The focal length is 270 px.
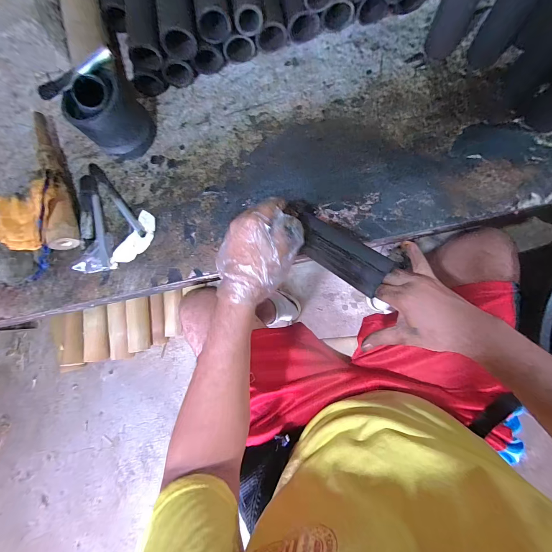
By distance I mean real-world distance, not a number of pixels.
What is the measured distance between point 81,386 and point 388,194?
1.257m

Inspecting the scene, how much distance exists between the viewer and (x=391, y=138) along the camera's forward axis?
17.60 inches

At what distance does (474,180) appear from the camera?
0.420m

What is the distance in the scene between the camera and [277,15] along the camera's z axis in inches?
17.75

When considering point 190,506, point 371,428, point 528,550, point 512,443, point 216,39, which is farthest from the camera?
point 216,39

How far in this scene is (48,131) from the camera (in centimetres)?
53.0

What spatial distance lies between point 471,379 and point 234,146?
53.9cm

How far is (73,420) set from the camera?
1.047 m

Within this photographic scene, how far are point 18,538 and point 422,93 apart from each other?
186.2 cm

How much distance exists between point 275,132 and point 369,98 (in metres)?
0.167

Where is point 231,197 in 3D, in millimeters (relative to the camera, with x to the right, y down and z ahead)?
(-78, -138, 476)

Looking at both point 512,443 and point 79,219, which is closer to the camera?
point 512,443

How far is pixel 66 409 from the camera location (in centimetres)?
105.5

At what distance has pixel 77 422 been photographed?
3.425 ft

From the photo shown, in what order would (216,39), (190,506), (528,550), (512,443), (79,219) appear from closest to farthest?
(528,550) < (190,506) < (512,443) < (216,39) < (79,219)

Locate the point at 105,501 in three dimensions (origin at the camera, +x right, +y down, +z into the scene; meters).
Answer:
(-0.640, 0.845, 1.012)

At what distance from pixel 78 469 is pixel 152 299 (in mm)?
719

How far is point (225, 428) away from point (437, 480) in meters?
0.216

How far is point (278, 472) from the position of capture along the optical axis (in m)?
0.393

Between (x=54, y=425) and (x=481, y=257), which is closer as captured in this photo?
(x=481, y=257)

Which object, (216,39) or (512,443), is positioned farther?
(216,39)

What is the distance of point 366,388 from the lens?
0.436m

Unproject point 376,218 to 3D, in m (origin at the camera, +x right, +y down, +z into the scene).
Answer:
(0.161, -0.092, 0.433)
